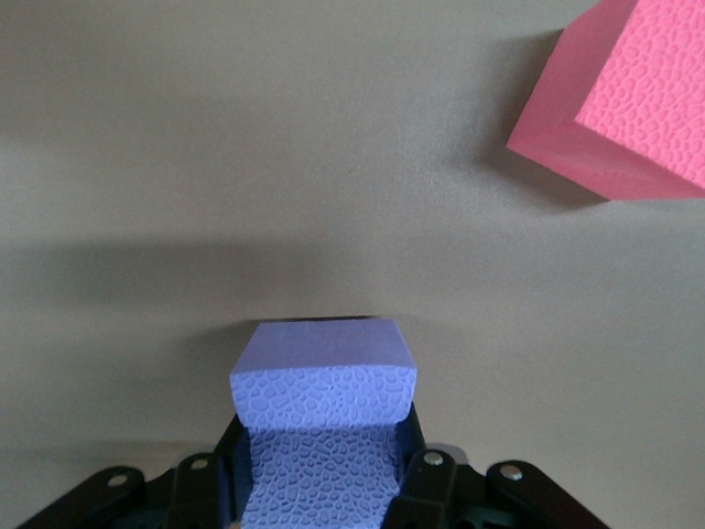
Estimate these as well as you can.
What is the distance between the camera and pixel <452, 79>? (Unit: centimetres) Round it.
roughly 19 centimetres
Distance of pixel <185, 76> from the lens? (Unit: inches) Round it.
roughly 8 inches
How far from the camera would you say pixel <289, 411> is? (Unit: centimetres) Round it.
roughly 13 centimetres
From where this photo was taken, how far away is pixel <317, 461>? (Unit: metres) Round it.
roughly 0.14 metres
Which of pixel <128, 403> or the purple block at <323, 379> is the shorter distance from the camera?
the purple block at <323, 379>
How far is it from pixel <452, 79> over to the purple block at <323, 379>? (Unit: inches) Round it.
roughly 6 inches
